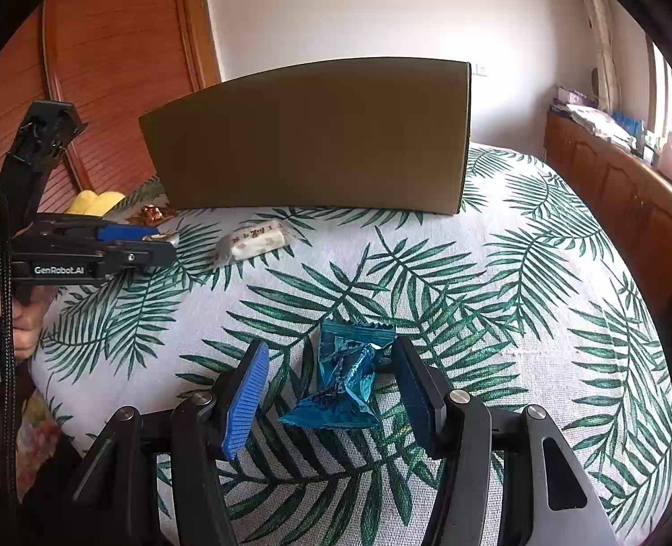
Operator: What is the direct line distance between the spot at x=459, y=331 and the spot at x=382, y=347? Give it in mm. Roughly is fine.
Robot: 45 mm
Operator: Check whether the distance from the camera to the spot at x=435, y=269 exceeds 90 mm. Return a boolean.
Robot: true
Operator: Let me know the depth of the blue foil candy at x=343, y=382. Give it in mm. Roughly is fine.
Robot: 94 mm
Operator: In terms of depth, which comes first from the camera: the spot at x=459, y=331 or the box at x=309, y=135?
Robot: the spot at x=459, y=331
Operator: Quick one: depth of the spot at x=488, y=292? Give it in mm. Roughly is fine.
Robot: 145 mm
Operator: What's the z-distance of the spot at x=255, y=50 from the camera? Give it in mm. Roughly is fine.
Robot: 1531 mm
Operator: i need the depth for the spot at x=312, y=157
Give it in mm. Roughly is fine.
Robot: 201 mm
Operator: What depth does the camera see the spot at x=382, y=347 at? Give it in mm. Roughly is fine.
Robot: 116 mm
